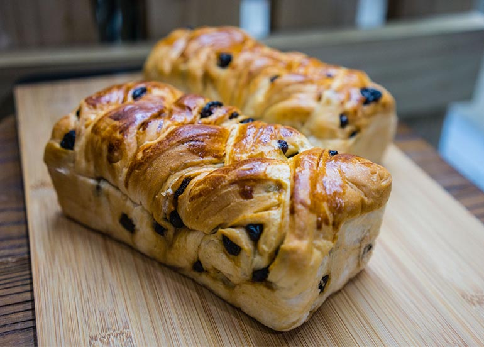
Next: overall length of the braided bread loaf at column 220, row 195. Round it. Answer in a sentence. My estimate is 18 centimetres.
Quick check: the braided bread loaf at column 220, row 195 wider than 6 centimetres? yes
